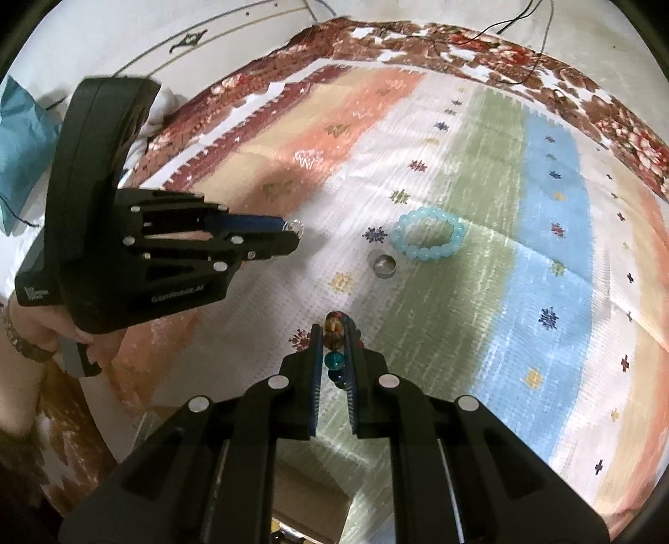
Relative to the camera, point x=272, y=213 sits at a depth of 27.3 centimeters.
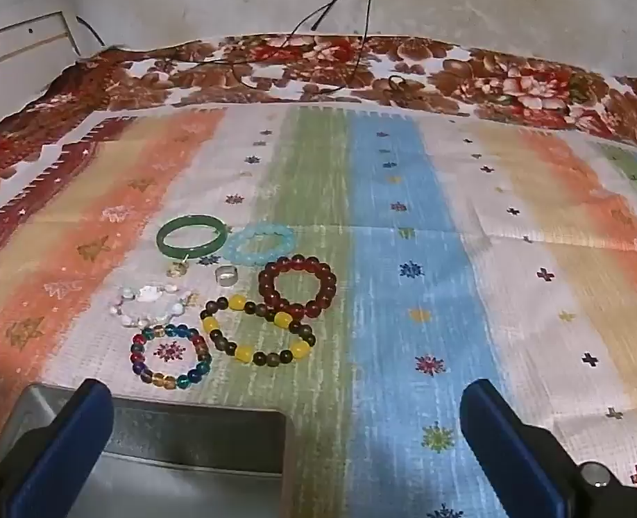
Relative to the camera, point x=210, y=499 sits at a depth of 20.7 centimeters.
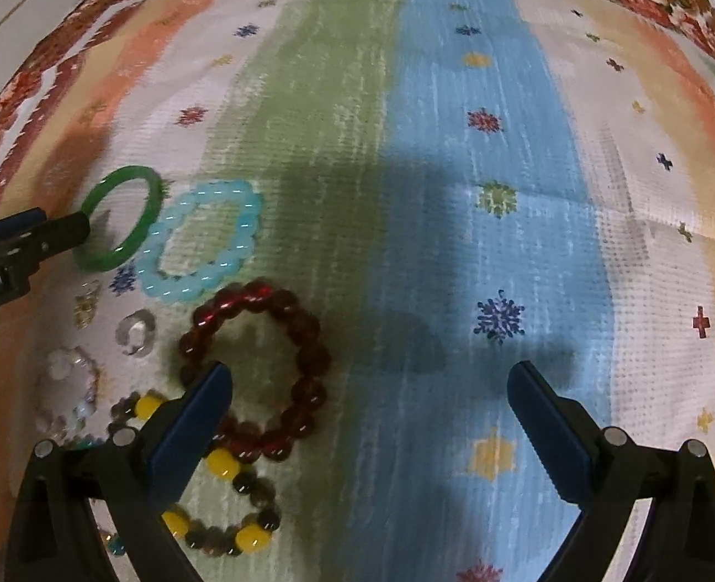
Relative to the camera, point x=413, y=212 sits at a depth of 15.4 centimeters.
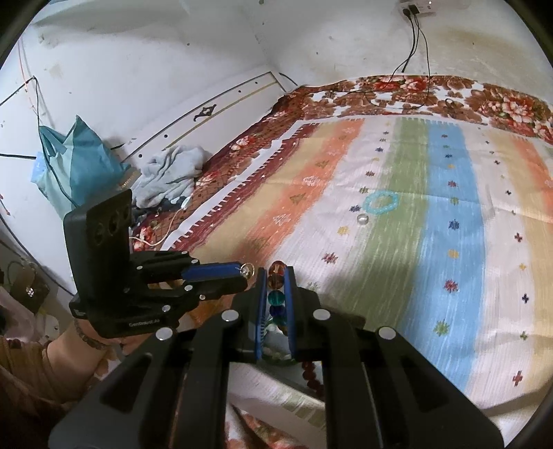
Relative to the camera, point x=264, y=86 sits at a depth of 109.7 centimeters.
